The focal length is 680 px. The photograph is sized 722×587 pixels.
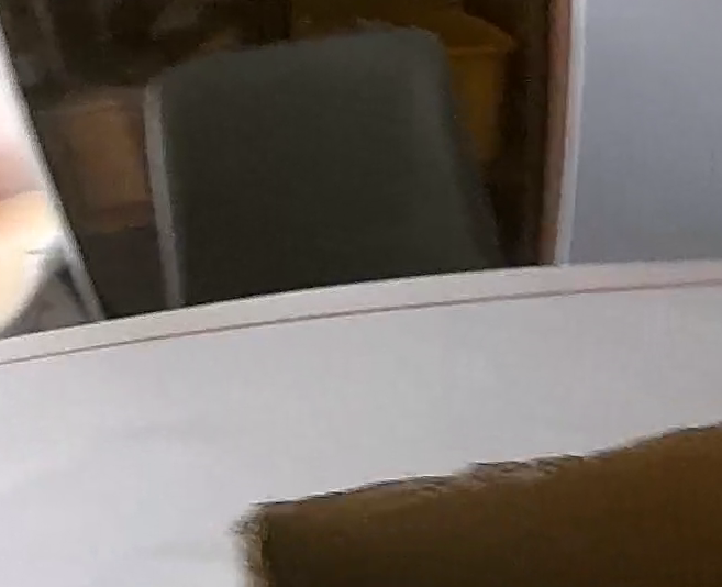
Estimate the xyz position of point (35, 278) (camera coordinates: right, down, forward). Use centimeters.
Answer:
(-56.7, -4.4, 109.4)

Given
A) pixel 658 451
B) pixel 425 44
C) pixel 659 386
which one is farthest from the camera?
pixel 425 44

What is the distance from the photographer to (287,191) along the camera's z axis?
805mm

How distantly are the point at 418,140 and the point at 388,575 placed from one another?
64.7 centimetres

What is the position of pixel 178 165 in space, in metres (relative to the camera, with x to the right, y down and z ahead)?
(-0.213, -0.158, 0.779)

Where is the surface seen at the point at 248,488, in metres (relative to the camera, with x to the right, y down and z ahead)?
(-0.069, 0.119, 0.398)

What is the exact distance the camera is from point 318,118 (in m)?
0.790

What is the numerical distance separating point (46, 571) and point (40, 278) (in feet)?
2.836

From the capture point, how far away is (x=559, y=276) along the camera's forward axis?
55.0 centimetres

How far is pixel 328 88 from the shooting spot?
0.784 meters

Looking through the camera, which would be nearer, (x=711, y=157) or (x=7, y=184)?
(x=711, y=157)

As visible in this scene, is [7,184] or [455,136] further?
[7,184]

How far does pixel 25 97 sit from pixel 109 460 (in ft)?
2.556

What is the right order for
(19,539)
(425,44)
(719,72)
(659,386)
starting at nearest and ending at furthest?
(19,539) < (659,386) < (425,44) < (719,72)

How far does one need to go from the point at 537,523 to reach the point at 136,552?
0.829 ft

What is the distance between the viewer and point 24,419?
46.4 cm

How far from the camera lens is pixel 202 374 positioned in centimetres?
48.5

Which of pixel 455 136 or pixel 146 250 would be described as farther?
pixel 146 250

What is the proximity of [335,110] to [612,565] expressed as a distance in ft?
2.111

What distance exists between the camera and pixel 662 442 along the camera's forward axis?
0.709 ft

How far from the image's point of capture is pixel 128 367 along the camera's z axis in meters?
0.499

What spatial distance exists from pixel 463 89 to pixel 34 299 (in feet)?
2.658

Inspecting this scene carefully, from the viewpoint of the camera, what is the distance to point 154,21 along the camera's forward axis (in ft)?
3.208
